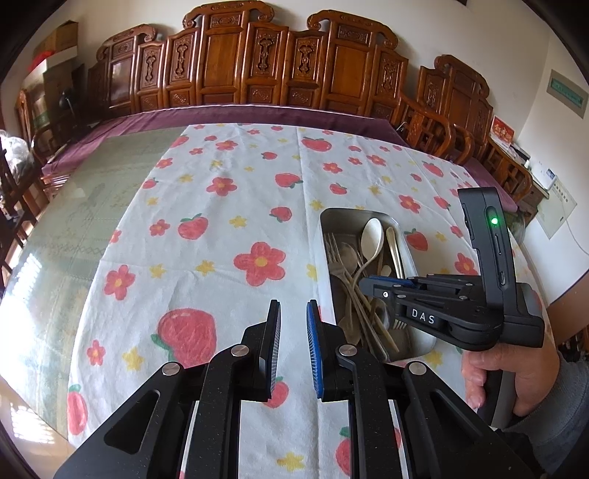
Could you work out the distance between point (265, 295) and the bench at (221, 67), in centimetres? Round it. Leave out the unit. 127
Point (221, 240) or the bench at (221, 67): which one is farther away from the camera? bench at (221, 67)
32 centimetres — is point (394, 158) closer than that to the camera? no
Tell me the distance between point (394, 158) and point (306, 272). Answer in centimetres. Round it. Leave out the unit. 48
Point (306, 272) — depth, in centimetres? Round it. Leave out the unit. 30
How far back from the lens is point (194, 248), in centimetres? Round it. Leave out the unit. 30
